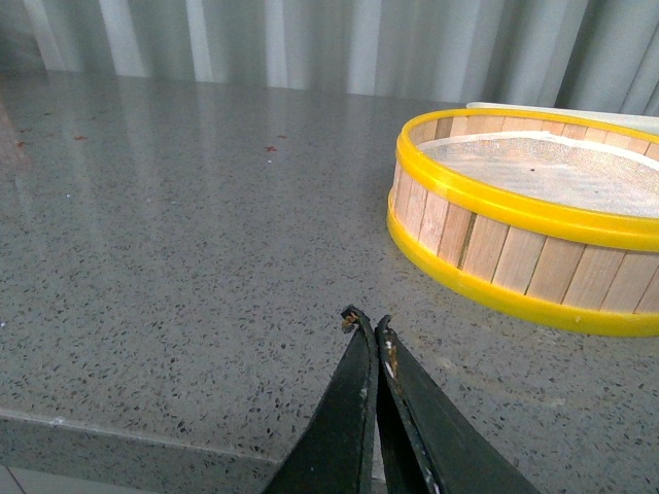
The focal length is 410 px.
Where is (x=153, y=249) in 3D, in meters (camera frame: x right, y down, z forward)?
(-0.113, -0.002, 0.265)

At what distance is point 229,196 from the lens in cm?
34.1

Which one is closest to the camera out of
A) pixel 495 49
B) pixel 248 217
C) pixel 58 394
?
pixel 58 394

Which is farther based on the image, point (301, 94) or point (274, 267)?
point (301, 94)

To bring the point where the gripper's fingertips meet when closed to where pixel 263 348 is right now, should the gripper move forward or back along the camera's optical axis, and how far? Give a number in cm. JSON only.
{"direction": "forward", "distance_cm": 9.3}

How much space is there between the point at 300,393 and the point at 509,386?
93mm

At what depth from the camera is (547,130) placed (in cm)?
36.8

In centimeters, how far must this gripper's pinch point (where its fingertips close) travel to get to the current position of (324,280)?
14.4

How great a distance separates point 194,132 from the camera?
1.613 feet

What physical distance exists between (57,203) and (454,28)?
0.632 m

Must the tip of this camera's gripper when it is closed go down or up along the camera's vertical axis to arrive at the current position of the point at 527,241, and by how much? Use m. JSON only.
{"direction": "up", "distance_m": 0.027}

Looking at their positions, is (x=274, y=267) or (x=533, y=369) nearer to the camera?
(x=533, y=369)

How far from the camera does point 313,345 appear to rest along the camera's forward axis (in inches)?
7.82

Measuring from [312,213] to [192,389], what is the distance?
0.581ft

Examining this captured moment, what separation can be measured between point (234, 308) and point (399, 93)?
0.639m

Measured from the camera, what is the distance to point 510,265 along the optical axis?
0.701ft

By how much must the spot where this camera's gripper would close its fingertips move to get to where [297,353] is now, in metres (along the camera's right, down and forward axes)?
(-0.024, 0.026, 0.092)

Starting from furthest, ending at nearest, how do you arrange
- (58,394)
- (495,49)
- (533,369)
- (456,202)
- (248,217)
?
1. (495,49)
2. (248,217)
3. (456,202)
4. (533,369)
5. (58,394)

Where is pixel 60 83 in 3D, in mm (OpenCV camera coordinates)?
(-473, -298, 715)

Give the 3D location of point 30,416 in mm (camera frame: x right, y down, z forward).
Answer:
(-118, 64, 161)

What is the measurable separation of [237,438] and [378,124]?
497 millimetres

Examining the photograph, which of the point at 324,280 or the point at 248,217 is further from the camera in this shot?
the point at 248,217

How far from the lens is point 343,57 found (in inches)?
28.27

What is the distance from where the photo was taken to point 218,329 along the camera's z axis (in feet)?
0.671

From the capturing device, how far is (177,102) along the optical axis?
630mm

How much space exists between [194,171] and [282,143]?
122 millimetres

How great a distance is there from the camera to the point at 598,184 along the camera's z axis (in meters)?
0.325
